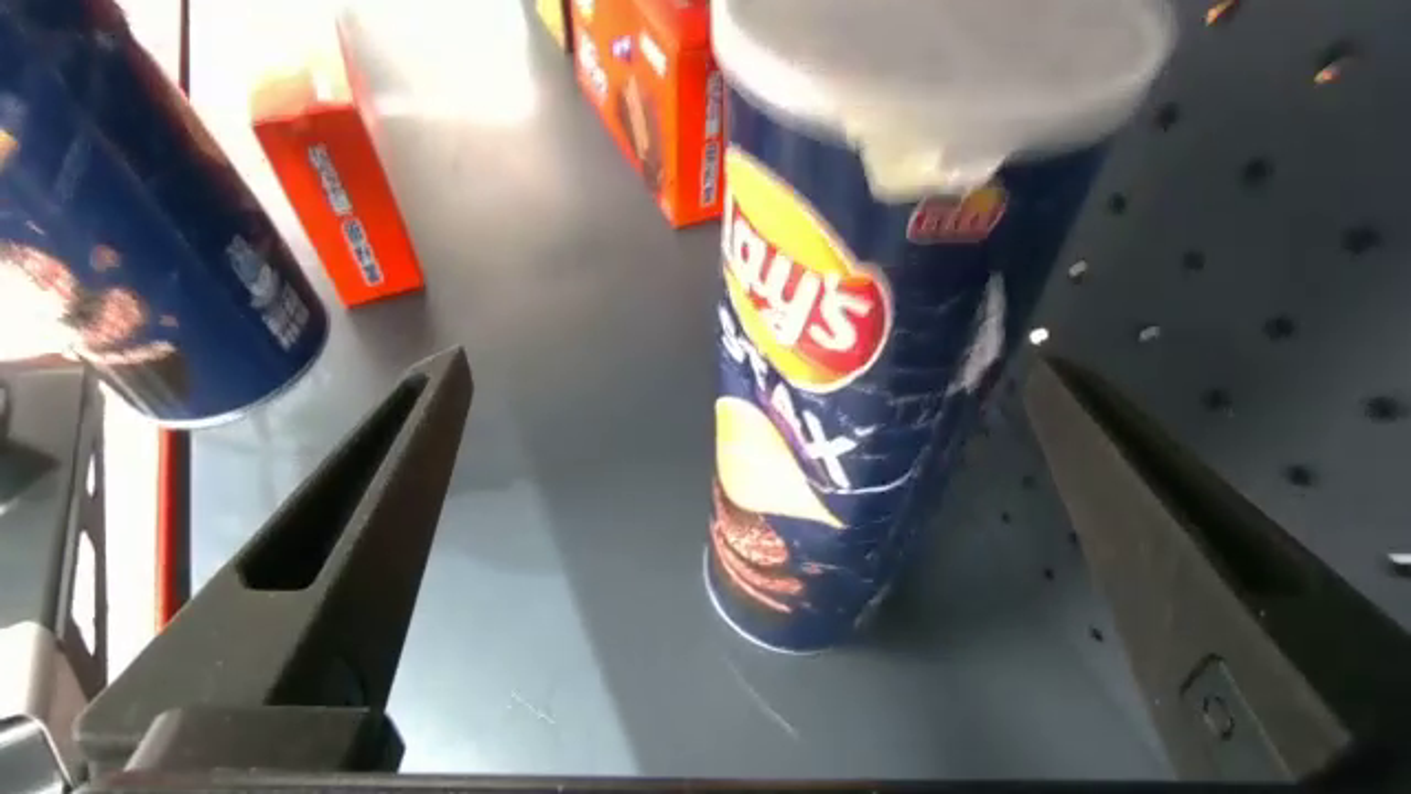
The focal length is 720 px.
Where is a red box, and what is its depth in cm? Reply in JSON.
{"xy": [311, 109], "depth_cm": 28.3}
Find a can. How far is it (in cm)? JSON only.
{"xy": [148, 261], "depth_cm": 18.9}
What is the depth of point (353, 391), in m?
0.327
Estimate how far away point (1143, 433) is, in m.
0.098
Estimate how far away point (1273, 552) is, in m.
0.080
